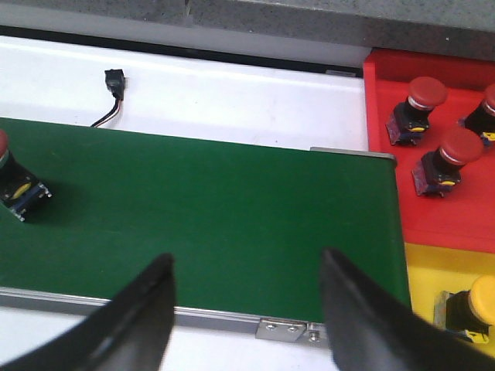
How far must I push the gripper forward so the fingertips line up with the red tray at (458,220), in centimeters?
25.0cm
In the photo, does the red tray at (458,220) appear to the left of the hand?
no
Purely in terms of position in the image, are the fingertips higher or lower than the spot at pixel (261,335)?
higher
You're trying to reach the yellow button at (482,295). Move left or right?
right
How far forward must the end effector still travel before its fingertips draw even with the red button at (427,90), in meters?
0.283m
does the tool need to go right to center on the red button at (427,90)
yes
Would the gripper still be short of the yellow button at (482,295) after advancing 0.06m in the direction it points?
yes
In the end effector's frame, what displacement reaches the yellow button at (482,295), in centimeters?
right: 16.7cm / down: 10.7cm / forward: 13.3cm
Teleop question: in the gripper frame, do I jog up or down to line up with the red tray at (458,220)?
down
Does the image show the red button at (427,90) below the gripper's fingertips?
no
